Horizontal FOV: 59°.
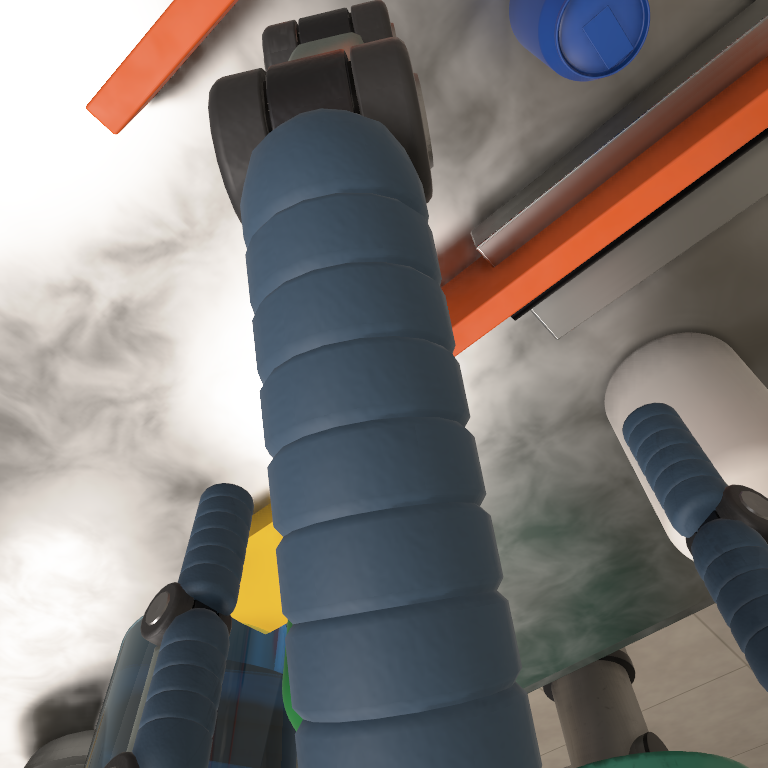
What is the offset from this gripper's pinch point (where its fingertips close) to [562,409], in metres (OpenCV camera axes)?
(0.143, 0.028, 0.389)

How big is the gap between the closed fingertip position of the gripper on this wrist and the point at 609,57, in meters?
0.227

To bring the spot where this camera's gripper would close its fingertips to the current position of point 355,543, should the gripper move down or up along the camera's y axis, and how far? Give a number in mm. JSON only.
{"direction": "down", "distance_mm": 16}

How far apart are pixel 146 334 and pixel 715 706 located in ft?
9.036

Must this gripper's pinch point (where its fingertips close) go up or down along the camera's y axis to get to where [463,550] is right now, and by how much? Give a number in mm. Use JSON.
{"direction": "down", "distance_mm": 17}

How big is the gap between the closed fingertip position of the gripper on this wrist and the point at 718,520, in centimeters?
8.2

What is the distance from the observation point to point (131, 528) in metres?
0.623

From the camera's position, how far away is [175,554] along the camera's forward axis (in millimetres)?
646

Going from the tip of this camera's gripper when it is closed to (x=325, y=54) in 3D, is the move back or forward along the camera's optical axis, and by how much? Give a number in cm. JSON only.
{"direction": "back", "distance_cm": 11.7}

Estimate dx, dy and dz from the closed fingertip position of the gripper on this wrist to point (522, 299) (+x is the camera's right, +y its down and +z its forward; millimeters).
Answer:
(82, -48, 258)

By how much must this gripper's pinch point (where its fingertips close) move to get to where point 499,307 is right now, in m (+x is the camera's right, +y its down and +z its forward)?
(0.068, -0.043, 0.260)

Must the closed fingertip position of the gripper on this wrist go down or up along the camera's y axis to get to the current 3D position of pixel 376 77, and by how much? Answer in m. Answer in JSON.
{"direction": "up", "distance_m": 0.019}

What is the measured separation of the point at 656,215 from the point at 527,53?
0.127 metres

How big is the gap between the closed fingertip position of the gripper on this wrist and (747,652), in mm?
98

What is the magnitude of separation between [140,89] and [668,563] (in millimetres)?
634

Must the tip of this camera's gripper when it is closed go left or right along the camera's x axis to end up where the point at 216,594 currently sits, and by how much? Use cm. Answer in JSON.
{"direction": "left", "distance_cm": 4.9}

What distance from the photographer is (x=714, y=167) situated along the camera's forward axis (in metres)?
0.406

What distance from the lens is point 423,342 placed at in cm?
4.8

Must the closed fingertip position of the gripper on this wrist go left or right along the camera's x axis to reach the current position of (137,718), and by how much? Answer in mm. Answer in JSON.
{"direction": "left", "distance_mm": 62}

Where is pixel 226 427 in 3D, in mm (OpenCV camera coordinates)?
(-131, 36, 559)
